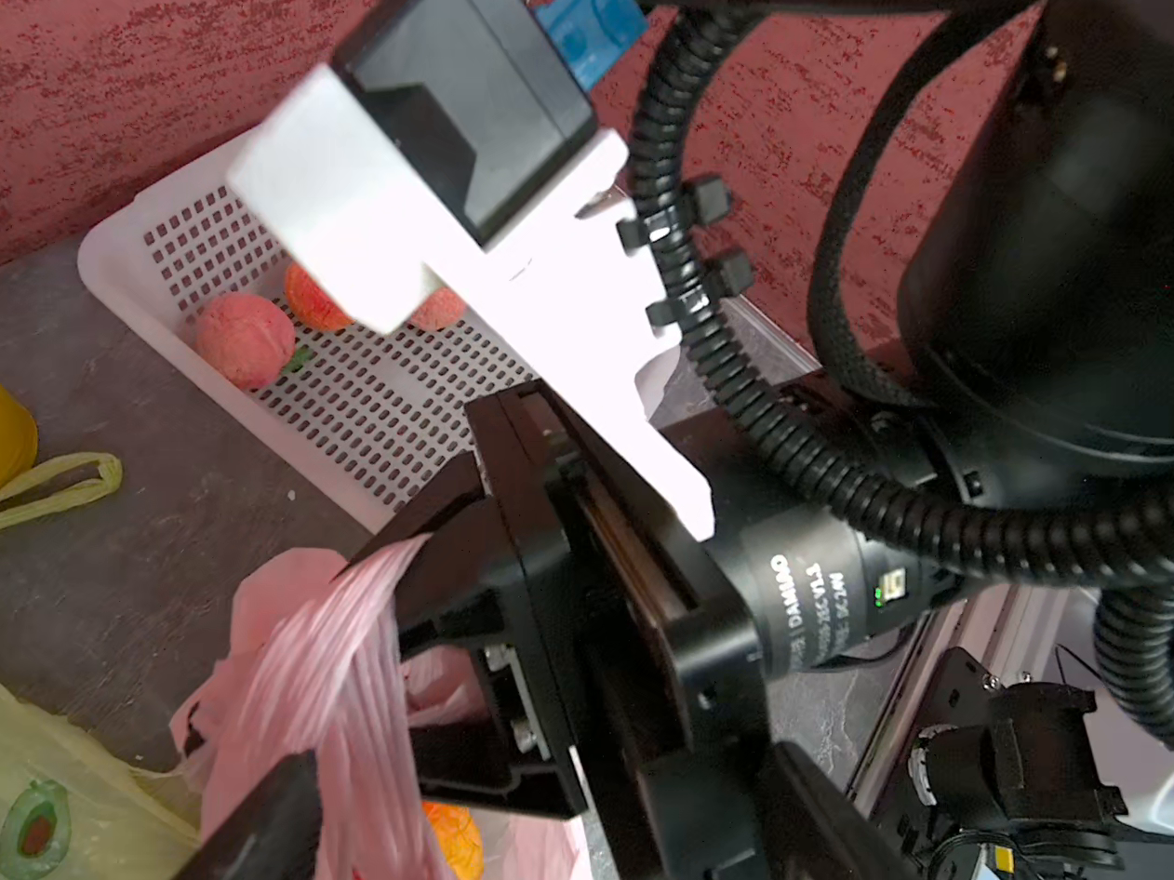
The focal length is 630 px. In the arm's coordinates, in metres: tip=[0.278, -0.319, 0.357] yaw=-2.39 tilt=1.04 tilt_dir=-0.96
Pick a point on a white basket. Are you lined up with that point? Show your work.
White basket: at (362, 418)
Going straight down, the gripper lands at: (496, 793)
Gap right in the picture ≈ -0.064 m
Gap up in the picture ≈ 0.258 m
Picture right, in the arm's axes = (cos(yaw), sin(yaw)) = (cos(-2.39), sin(-2.39)) = (-0.731, -0.683)
Picture up, in the arm's axes = (-sin(yaw), cos(yaw)) = (0.683, -0.731)
Move = gap right * picture right + gap up * picture up = -0.064 * (-0.731, -0.683) + 0.258 * (0.683, -0.731) = (0.223, -0.145) m
New position = tip + move = (0.278, -0.319) + (0.223, -0.145) = (0.501, -0.464) m
Distance to move = sqrt(0.223^2 + (-0.145)^2) = 0.266 m
Lined up (within 0.02 m)? 0.266 >= 0.02, so no
